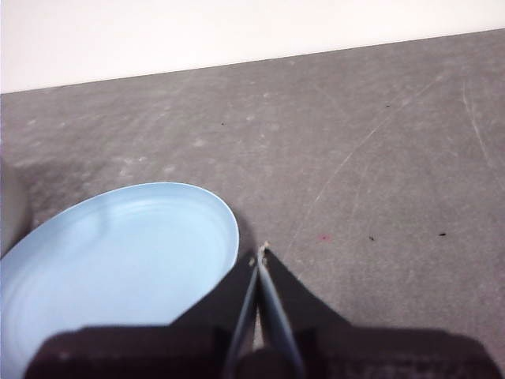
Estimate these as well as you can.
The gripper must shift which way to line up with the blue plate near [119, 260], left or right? left
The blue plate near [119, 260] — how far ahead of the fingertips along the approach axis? 0.151 meters
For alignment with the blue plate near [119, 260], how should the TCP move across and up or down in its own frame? left: 0.120 meters, then down: 0.098 meters
